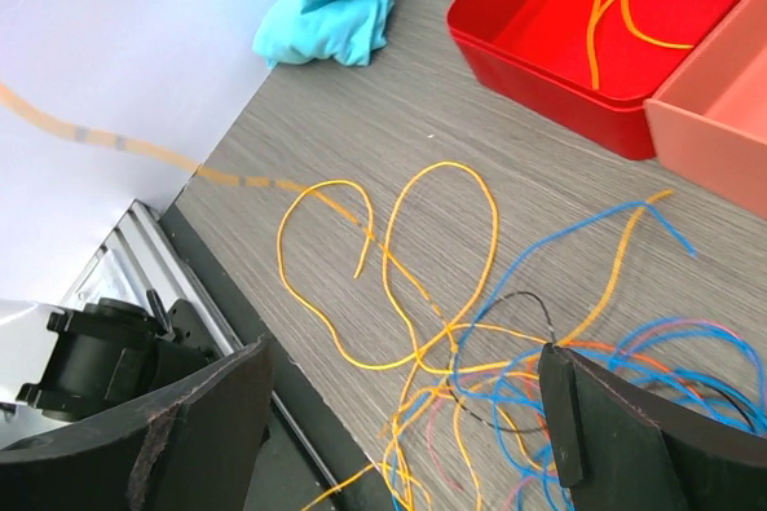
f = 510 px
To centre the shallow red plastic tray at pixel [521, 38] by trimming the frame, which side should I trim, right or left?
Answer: left
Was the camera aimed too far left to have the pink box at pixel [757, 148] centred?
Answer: yes
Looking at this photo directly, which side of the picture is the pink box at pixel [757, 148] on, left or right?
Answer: right
